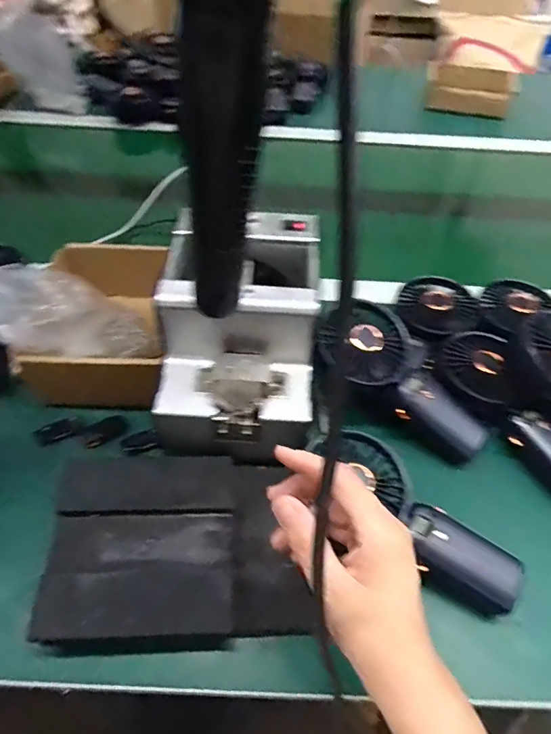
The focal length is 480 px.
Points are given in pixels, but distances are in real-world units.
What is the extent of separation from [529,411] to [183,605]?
34.7 centimetres

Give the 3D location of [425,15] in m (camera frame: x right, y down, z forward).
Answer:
(0.643, -1.510, 2.058)

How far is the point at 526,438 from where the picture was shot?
1.436 feet

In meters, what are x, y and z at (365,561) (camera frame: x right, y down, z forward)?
(0.050, 0.109, 0.270)

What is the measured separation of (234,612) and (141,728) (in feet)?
1.442

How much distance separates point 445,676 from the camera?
265mm

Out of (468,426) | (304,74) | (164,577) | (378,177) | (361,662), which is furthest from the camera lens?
(378,177)

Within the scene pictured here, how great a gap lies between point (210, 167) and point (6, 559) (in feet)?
1.222

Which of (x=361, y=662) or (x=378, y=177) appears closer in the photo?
(x=361, y=662)

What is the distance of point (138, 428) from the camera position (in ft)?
1.534

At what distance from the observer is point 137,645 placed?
323 millimetres

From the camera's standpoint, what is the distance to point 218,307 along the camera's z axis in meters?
0.315

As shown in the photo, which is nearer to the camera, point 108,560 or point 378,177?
point 108,560

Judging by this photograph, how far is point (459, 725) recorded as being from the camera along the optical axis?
0.839 feet

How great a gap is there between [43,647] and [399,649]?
0.794ft

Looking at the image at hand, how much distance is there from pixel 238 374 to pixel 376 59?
3.885ft

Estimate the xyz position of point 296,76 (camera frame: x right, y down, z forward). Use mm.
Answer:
(42, -592, 977)

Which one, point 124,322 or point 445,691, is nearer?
point 445,691

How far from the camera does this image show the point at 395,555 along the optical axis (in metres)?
0.278

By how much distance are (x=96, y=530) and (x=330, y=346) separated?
0.242 meters

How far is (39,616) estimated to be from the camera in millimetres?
331

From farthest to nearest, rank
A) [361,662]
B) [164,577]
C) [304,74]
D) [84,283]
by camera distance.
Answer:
1. [304,74]
2. [84,283]
3. [164,577]
4. [361,662]

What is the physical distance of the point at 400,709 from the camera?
9.96 inches
